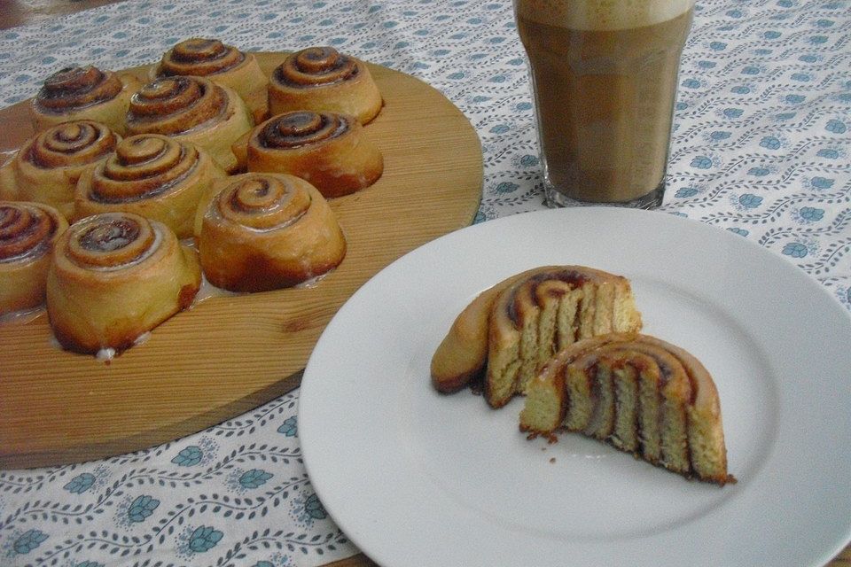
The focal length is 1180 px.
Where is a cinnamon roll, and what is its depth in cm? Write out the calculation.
Pixel: (634, 402)
Opposite edges: (540, 372), (722, 432)
Apparent size = sqrt((722 - 540)**2 + (432 - 372)**2) = 192 px
True size ~ 7.5 cm
Depth = focal length * true size / apparent size = 1180 * 7.5 / 192 = 46.1 cm
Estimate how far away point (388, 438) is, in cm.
46.3
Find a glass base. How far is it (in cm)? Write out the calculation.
Pixel: (634, 204)
Opposite edges: (543, 198), (661, 199)
Apparent size = sqrt((661 - 543)**2 + (199 - 198)**2) = 118 px
True size ~ 6.1 cm
Depth = focal length * true size / apparent size = 1180 * 6.1 / 118 = 61.0 cm
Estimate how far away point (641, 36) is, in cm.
53.2
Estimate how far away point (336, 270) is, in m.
0.589
